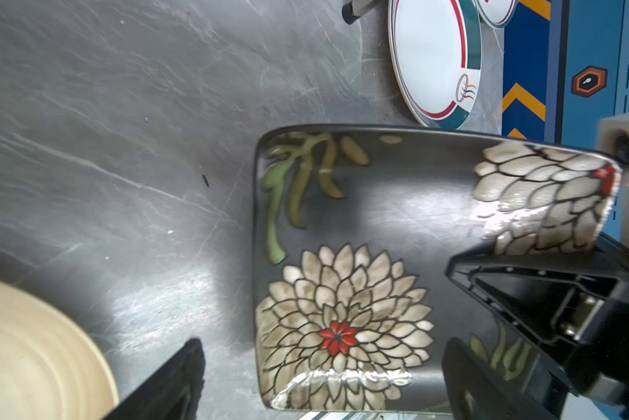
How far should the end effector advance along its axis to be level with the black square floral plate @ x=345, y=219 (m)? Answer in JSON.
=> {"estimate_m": 0.073}
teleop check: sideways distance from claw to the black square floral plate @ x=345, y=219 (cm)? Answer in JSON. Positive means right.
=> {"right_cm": 1.3}
